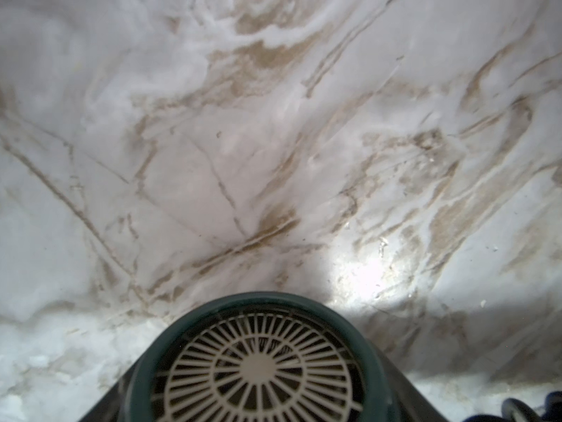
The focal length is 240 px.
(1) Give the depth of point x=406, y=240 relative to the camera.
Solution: Looking through the camera, point x=406, y=240 is about 4.4 inches away.
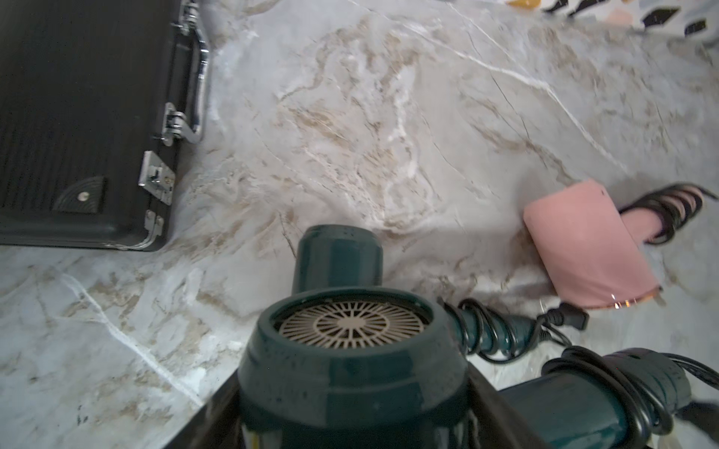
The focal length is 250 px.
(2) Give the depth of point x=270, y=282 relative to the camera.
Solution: Looking through the camera, point x=270, y=282 is about 9.4 inches away.
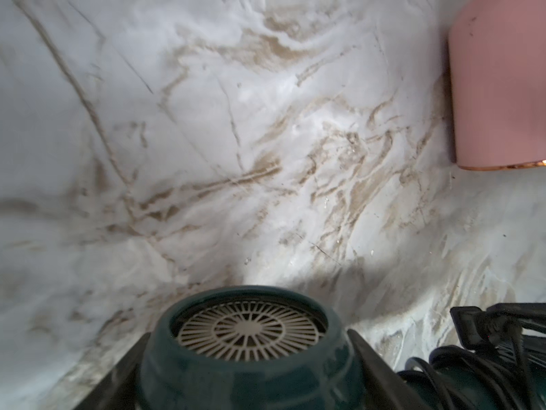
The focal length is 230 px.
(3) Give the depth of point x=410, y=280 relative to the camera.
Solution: Looking through the camera, point x=410, y=280 is about 8.4 inches away.
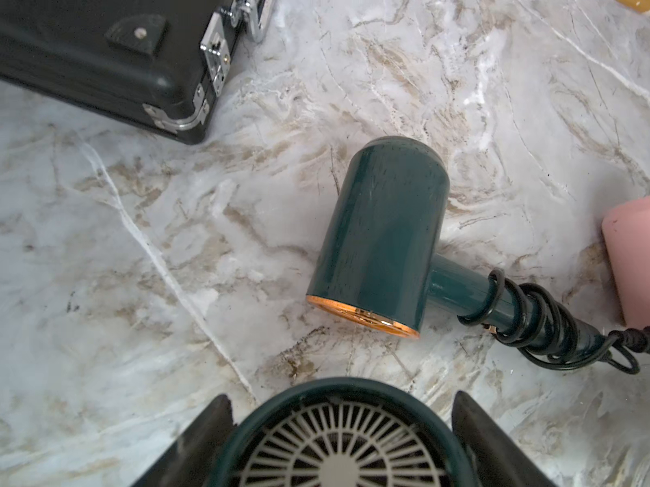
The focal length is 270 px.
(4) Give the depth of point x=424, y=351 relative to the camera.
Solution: Looking through the camera, point x=424, y=351 is about 8.5 inches away.
